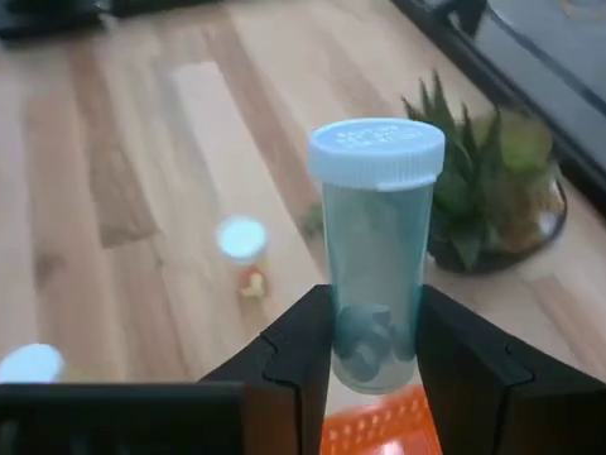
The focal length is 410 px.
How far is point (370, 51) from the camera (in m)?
0.43
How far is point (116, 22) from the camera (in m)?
0.43
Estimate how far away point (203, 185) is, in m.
0.32
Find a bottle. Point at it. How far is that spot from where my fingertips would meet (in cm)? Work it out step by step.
Where the fingertips would meet: pixel (372, 299), depth ≈ 10.9 cm
Bottle: pixel (375, 162), depth ≈ 7.2 cm
Ahead = object depth − fingertip depth = 7.2 − 10.9 = -3.7 cm
Right of the fingertips ≈ -0.3 cm
Down from the fingertips ≈ -3.0 cm
Total distance = √(ahead² + right² + down²) = √((-3.7)² + (-0.3)² + (-3.0)²) = 4.8 cm
